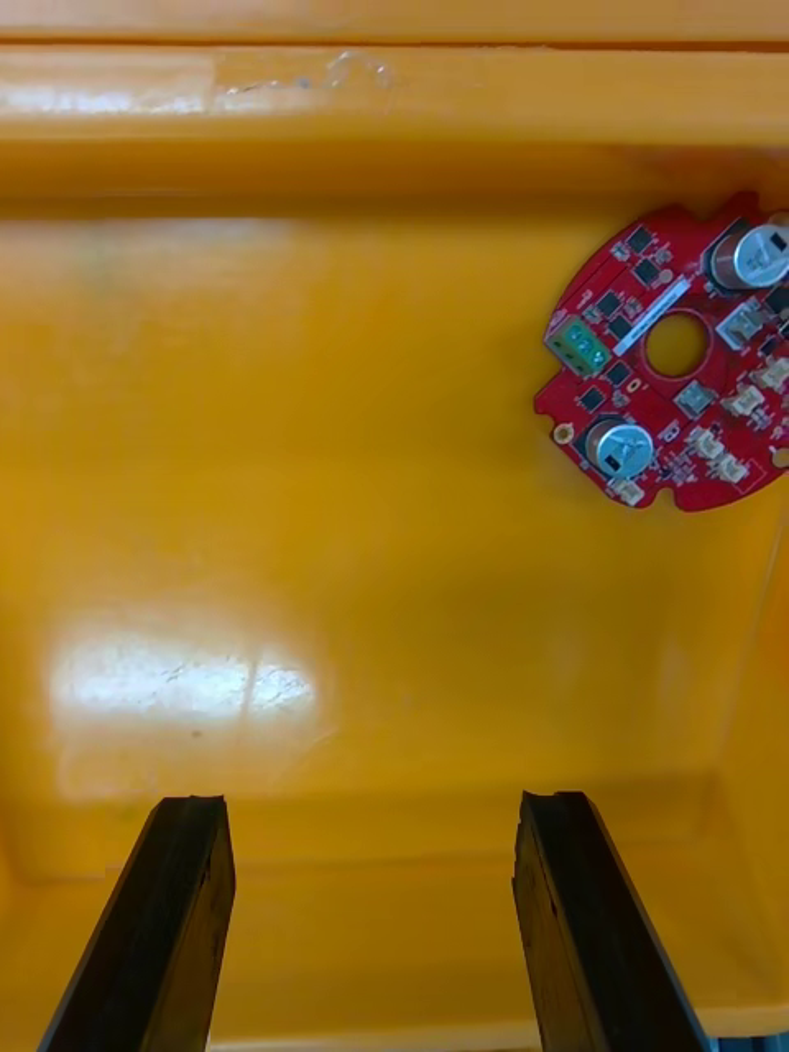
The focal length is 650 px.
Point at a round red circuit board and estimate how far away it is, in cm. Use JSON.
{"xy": [674, 364], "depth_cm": 19.7}
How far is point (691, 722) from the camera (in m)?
0.260
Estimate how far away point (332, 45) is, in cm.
11.3
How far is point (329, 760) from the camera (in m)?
0.257
